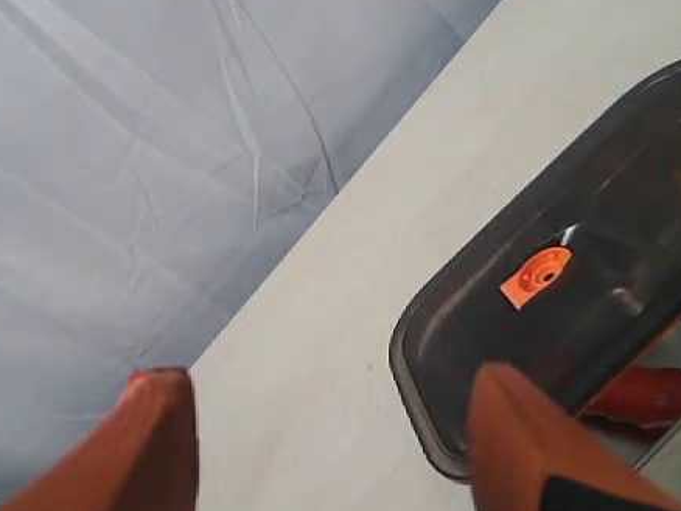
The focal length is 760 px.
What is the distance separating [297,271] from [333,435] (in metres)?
0.218

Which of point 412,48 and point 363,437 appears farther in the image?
point 412,48

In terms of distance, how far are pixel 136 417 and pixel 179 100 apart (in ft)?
2.165

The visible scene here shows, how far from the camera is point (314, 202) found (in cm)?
82.6

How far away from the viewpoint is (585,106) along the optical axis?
569 millimetres

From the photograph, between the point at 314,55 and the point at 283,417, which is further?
the point at 314,55

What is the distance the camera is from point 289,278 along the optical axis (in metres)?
0.724

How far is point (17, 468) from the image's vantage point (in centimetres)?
77.6

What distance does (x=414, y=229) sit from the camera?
2.062 feet

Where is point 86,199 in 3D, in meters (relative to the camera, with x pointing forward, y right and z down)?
(0.716, -0.239, -0.053)

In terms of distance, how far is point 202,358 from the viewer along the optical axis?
752mm

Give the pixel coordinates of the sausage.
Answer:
[639, 392]

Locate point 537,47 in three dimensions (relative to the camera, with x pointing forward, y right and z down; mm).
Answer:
(669, 172, -183)

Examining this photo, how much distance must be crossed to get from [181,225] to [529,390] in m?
0.686

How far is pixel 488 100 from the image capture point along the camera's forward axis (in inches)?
26.48

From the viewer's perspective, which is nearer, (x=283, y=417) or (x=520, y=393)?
(x=520, y=393)

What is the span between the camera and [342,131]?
81.3cm

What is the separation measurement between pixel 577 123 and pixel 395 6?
0.303 m
